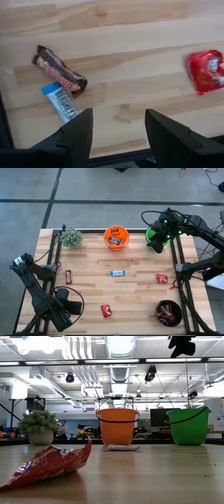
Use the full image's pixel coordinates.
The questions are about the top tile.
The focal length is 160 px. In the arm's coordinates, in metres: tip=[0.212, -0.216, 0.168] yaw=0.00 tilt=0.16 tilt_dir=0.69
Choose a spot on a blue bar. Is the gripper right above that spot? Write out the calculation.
Blue bar: at (59, 100)
Going straight down, the gripper lands at: (98, 73)
Error right in the image ≈ -0.066 m
Error up in the image ≈ -0.041 m
Image right, in the arm's axes = (cos(yaw), sin(yaw)) = (cos(0.00), sin(0.00)) = (1.000, 0.000)
Image up, in the arm's axes = (-sin(yaw), cos(yaw)) = (0.000, 1.000)
Move = error right × image right + error up × image up = -0.066 × (1.000, 0.000) + (-0.041) × (0.000, 1.000) = (-0.066, -0.041) m
Goal = tip + move = (0.212, -0.216) + (-0.066, -0.041) = (0.146, -0.257) m
Distance to move = √((-0.066)² + (-0.041)²) = 0.078 m
Lined up (within 0.02 m)? 0.078 ≥ 0.02, so no
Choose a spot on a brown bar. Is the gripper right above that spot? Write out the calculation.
Brown bar: at (59, 75)
Going straight down, the gripper lands at: (98, 73)
Error right in the image ≈ -0.061 m
Error up in the image ≈ 0.002 m
Image right, in the arm's axes = (cos(yaw), sin(yaw)) = (cos(0.00), sin(0.00)) = (1.000, 0.000)
Image up, in the arm's axes = (-sin(yaw), cos(yaw)) = (0.000, 1.000)
Move = error right × image right + error up × image up = -0.061 × (1.000, 0.000) + 0.002 × (0.000, 1.000) = (-0.061, 0.002) m
Goal = tip + move = (0.212, -0.216) + (-0.061, 0.002) = (0.151, -0.214) m
Distance to move = √((-0.061)² + 0.002²) = 0.061 m
Lined up (within 0.02 m)? 0.061 ≥ 0.02, so no
